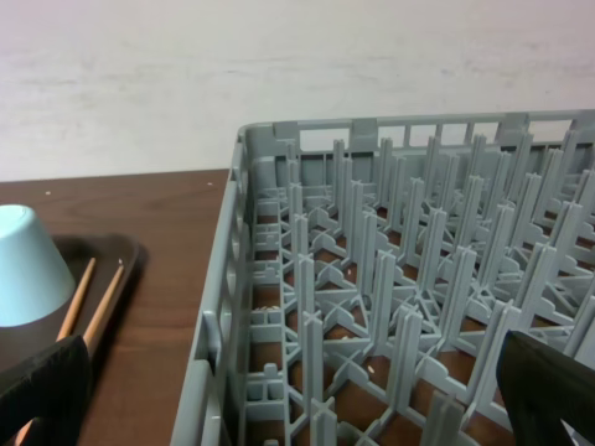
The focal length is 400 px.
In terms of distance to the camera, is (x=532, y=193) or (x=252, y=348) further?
(x=532, y=193)

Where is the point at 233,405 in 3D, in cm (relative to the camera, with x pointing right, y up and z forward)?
(-3.6, -10.2, 22.4)

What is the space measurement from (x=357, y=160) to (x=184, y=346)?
0.29m

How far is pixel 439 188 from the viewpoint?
18.37 inches

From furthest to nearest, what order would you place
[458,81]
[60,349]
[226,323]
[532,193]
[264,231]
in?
1. [458,81]
2. [264,231]
3. [532,193]
4. [226,323]
5. [60,349]

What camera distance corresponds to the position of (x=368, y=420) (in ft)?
0.83

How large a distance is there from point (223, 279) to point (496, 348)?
6.47 inches

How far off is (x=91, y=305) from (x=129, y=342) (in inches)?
2.31

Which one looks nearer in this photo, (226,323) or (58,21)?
(226,323)

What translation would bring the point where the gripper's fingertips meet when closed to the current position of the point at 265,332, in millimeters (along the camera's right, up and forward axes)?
(-23, -50, 215)

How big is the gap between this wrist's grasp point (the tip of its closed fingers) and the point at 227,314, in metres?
0.13

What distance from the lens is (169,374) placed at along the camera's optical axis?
29.0 centimetres

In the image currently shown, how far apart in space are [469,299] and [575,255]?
0.498 feet

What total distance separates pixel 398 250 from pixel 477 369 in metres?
0.16

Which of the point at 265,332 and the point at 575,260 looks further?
the point at 575,260

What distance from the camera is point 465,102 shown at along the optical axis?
571 millimetres

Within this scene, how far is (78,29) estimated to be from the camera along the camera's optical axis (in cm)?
49.6

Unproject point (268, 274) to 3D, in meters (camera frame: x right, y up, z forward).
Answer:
(-0.027, -0.048, 0.374)

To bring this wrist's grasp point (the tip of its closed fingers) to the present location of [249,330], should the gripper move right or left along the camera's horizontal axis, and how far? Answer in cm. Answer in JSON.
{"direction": "left", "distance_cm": 3.5}

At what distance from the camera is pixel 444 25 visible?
1.707 ft

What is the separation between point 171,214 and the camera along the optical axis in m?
0.49

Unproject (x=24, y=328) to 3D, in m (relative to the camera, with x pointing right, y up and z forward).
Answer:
(-0.226, -0.088, 0.328)

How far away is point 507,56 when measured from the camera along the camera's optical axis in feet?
1.78

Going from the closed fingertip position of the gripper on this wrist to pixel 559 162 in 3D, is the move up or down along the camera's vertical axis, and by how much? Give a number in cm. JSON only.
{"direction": "up", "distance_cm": 9.6}

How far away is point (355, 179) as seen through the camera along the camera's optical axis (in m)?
0.49

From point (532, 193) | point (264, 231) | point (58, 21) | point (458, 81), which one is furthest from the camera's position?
point (458, 81)

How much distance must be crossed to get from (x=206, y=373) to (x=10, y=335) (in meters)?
0.25
